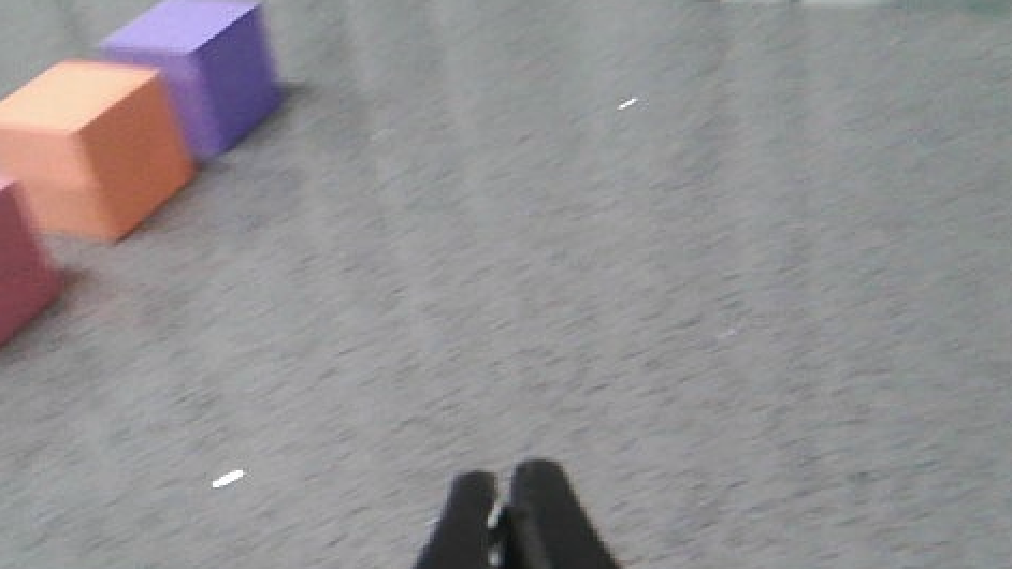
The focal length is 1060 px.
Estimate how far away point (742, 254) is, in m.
0.439
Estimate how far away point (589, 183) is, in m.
0.497
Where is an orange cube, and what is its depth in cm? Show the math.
Location: (89, 134)
Edge pixels: (44, 74), (142, 220)
Span in pixels = √((142 − 44)² + (220 − 74)²) = 176 px
Real span ≈ 8.6 cm
Distance = focal length × real span ÷ span in pixels = 1060 × 8.6 ÷ 176 = 51.8 cm
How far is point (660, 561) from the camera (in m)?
0.321
